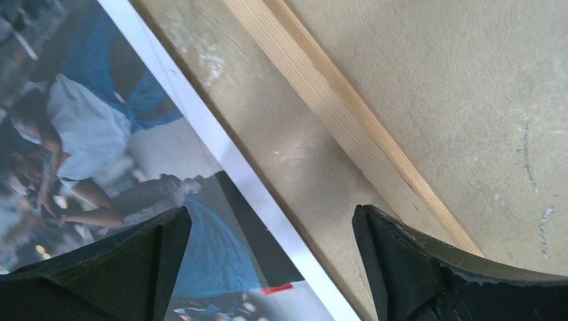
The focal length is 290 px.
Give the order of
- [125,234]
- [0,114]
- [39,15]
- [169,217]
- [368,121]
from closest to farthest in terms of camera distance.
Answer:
[125,234] < [169,217] < [368,121] < [39,15] < [0,114]

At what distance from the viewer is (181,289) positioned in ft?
0.726

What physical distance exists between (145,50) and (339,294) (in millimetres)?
190

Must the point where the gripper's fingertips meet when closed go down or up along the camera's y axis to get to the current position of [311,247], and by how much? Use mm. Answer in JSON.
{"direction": "down", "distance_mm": 28}

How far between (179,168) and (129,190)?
4.7 cm

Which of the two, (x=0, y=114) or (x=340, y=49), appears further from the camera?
(x=0, y=114)

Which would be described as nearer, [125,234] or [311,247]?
[125,234]

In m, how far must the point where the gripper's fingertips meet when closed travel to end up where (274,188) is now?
0.028

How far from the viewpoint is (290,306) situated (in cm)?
19.9

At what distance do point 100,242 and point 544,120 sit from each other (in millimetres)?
188

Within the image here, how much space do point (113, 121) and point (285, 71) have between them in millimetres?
118

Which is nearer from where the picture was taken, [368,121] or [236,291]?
[368,121]

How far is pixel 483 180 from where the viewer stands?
145 mm

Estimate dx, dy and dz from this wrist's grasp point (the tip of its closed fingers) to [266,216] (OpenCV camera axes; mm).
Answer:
(-6, 8, 32)

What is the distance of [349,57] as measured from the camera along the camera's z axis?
0.463ft

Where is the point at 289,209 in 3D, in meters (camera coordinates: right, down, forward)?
(0.001, 0.028, 0.177)

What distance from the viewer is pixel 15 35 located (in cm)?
17.9

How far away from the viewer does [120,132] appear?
0.185 meters

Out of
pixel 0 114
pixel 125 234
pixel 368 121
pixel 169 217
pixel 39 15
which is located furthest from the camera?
pixel 0 114

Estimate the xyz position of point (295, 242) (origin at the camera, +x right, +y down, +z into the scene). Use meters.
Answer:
(0.004, 0.050, 0.181)

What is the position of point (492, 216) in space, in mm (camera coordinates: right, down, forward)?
(107, 28, 150)

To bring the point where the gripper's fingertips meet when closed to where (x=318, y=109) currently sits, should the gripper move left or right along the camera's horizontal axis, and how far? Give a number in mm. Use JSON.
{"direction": "right", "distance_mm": 24}

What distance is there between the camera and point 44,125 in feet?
0.649

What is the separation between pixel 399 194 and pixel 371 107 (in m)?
0.049

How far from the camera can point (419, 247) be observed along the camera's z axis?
88 millimetres

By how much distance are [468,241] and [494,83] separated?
0.275 feet

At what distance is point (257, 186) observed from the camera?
175 mm
